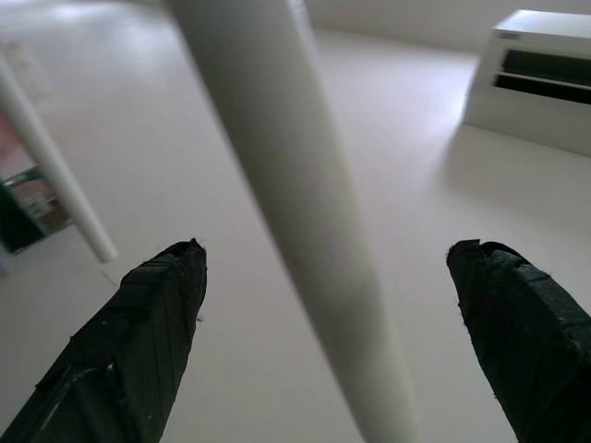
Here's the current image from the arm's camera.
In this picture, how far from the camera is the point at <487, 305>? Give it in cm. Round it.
8 cm

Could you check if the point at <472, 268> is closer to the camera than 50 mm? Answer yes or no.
No

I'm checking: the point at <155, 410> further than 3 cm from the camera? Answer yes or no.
Yes

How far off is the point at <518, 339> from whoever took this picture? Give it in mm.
74 mm

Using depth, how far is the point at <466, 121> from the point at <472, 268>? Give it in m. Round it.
0.73 m

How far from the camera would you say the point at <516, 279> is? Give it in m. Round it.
0.08 m

